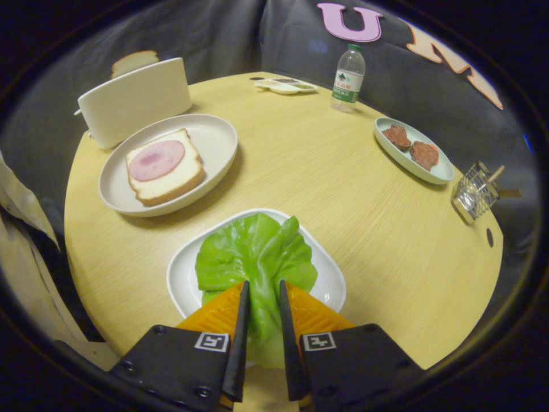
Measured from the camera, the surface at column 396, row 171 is 26.4 centimetres away.
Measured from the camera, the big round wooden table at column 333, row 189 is 23.5 centimetres away.
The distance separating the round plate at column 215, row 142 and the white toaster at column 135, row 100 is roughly 20.7 centimetres.
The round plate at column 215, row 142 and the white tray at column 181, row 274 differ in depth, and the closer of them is the white tray.
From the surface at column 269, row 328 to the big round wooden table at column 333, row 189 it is 19.6 centimetres.
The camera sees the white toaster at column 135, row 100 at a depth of 21.5 centimetres.
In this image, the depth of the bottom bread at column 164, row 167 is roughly 19.8 centimetres.
